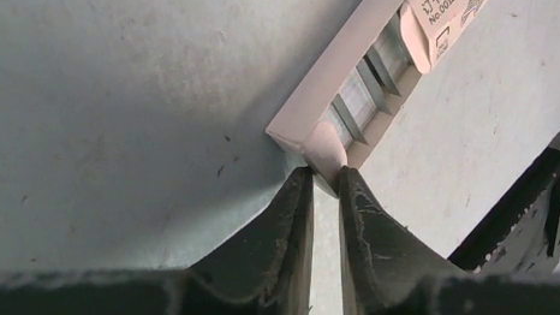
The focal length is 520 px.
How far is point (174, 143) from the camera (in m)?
0.119
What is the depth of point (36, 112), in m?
0.094
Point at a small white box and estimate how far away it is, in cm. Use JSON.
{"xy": [410, 19], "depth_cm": 14.7}
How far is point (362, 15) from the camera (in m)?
0.150
